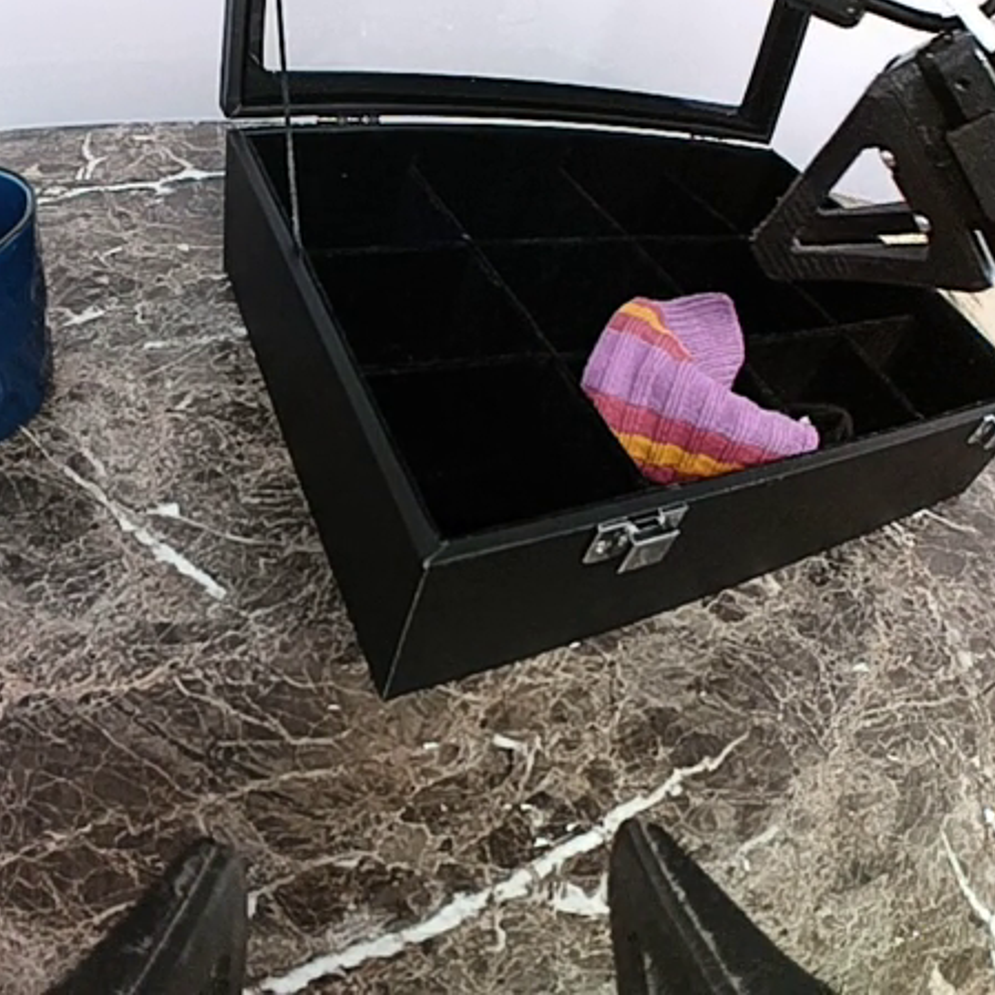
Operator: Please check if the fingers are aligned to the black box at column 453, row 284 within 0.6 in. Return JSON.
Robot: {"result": false}
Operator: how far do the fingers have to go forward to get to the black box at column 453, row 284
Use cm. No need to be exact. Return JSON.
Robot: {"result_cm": 26}
